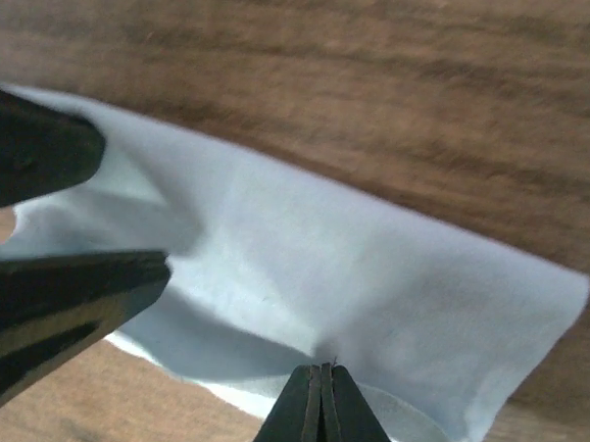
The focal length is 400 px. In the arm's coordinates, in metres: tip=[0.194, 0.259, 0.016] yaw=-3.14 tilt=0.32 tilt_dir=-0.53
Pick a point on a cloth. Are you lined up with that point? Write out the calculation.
Cloth: pixel (300, 269)
Going straight down, the gripper lands at: (325, 376)
Error right in the picture ≈ -0.005 m
Error up in the picture ≈ 0.030 m
Picture right, in the arm's axes = (cos(yaw), sin(yaw)) = (cos(-3.14), sin(-3.14)) = (-1.000, -0.002)
Picture up, in the arm's axes = (-sin(yaw), cos(yaw)) = (0.002, -1.000)
Move = error right * picture right + error up * picture up = -0.005 * (-1.000, -0.002) + 0.030 * (0.002, -1.000) = (0.005, -0.030) m
Target = tip + move = (0.194, 0.259) + (0.005, -0.030) = (0.199, 0.229) m
Distance to move = sqrt(0.005^2 + (-0.030)^2) = 0.030 m
Lined up (within 0.02 m)? 0.030 >= 0.02, so no
